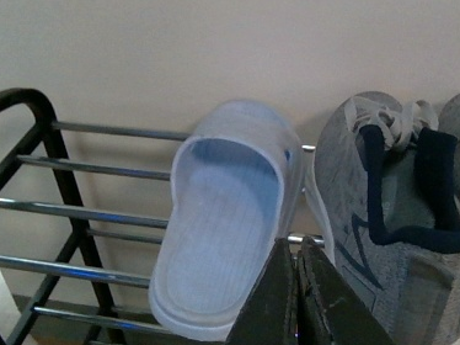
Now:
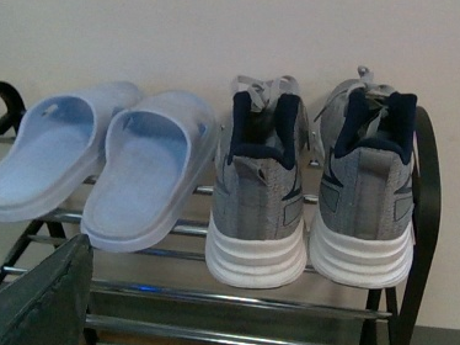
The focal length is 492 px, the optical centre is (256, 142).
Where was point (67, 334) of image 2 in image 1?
on the gripper
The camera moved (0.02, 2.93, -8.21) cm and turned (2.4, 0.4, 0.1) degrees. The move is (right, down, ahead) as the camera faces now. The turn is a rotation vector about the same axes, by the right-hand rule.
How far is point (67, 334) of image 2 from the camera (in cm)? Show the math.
Match in image 1: it moves with the camera, so can't triangulate
Depth by eye: about 8.7 cm
